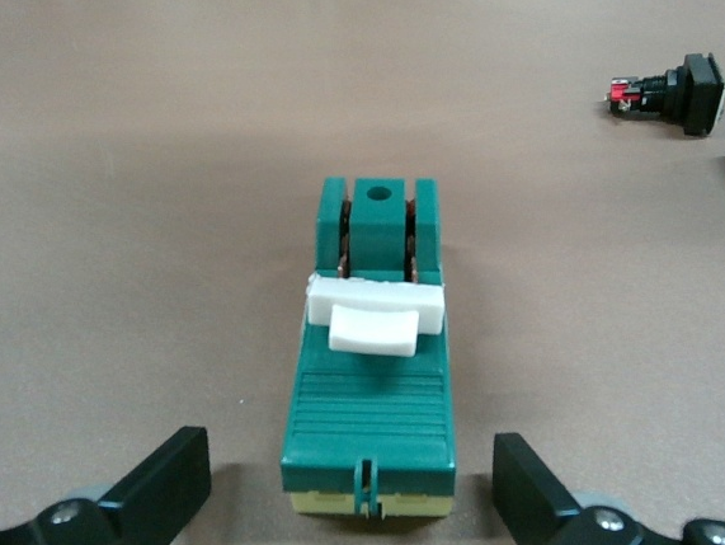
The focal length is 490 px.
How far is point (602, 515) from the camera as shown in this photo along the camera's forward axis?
0.102 meters

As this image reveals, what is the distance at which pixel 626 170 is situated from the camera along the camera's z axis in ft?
0.870

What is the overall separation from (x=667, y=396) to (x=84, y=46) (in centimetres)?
50.1

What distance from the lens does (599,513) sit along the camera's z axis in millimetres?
102

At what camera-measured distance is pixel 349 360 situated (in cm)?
14.1

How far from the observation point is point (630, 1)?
511 mm

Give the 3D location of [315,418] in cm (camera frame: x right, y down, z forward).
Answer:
(-1.2, 3.8, 12.8)

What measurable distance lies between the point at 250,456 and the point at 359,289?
63mm

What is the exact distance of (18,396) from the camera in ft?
0.561

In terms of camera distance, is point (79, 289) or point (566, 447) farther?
point (79, 289)

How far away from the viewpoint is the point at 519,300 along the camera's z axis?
19.6 cm

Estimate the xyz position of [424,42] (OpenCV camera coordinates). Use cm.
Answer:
(5.4, -20.1, 42.4)

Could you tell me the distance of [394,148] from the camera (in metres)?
0.289

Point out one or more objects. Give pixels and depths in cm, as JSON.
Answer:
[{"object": "white toggle", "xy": [373, 315], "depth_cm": 13.4}]

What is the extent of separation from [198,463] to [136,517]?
3.4 centimetres

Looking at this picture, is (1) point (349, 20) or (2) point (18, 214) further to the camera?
(1) point (349, 20)

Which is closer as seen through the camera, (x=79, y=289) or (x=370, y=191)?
(x=370, y=191)

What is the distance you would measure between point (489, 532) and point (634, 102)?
28.5 centimetres
